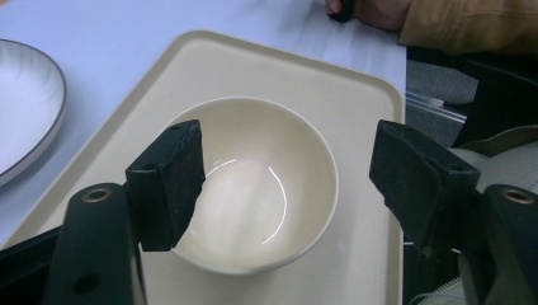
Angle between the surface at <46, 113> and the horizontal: 23°
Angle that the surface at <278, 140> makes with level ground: 78°
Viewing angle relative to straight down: 34°
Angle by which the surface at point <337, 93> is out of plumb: 89°
